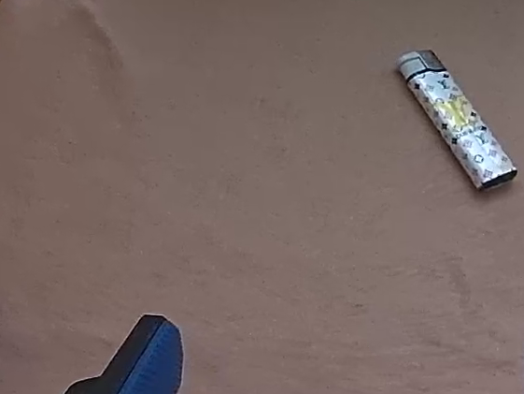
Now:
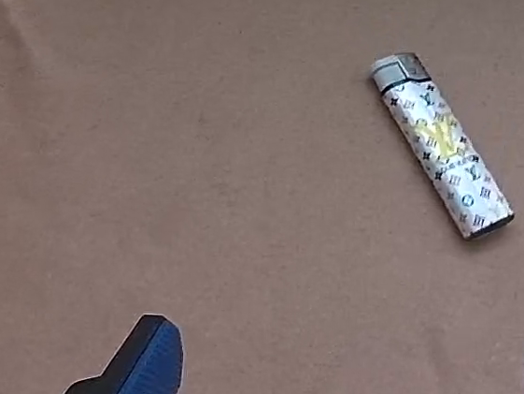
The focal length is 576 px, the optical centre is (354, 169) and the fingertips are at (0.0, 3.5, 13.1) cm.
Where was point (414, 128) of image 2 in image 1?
[433, 105]
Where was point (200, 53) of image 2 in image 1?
[256, 51]
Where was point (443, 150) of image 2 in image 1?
[457, 121]
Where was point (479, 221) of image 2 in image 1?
[488, 174]
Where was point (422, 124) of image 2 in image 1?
[440, 102]
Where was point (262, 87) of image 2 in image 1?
[309, 77]
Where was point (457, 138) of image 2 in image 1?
[468, 113]
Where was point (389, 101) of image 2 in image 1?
[413, 86]
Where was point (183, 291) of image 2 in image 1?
[247, 230]
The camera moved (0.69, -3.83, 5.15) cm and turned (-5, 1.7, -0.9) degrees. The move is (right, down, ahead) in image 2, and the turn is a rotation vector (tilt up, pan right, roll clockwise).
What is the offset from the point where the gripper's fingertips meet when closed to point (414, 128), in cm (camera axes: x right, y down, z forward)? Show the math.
Match in image 1: (433, 105)
Lens distortion: small
With the camera's turn undone = (433, 105) rotated by (5, -1.7, 0.9) degrees = (418, 55)
Disparity in y = 55 − 128 = -73 px
Pixels from centre = 55 − 169 = -114 px
Depth = (focal length × move down − pixels from centre × move ahead) / disparity = (576 × (-3.83) − (-114) × 5.15) / (-73) = (-2206.08 − (-587.1)) / (-73) = -1618.98 / (-73) = 22.2 cm
Right of the camera = (x − centre x) × depth / focal length = (414 − 354) × 22.2 / 576 = 2.3 cm
Down from the camera = (y − centre y) × depth / focal length = (128 − 169) × 22.2 / 576 = -1.6 cm
From the fingertips = (right, down, depth) − fingertips = (2.3, -1.6, 22.2) − (0.0, 3.5, 13.1) = (2.3, -5.1, 9.1) cm
Between the fingers? no
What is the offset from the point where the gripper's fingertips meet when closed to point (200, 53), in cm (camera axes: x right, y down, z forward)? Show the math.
Match in image 1: (256, 51)
Lens distortion: small
With the camera's turn undone = (256, 51) rotated by (5, -1.7, 0.9) degrees = (238, -5)
Disparity in y = -5 − 53 = -58 px
Pixels from centre = -5 − 169 = -174 px
Depth = (focal length × move down − pixels from centre × move ahead) / disparity = (576 × (-3.83) − (-174) × 5.15) / (-58) = (-2206.08 − (-896.1)) / (-58) = -1309.98 / (-58) = 22.6 cm
Right of the camera ≈ -6.3 cm
Down from the camera ≈ -4.7 cm
From the fingertips = (right, down, depth) − fingertips = (-6.3, -4.7, 22.6) − (0.0, 3.5, 13.1) = (-6.3, -8.2, 9.5) cm
Between the fingers? no
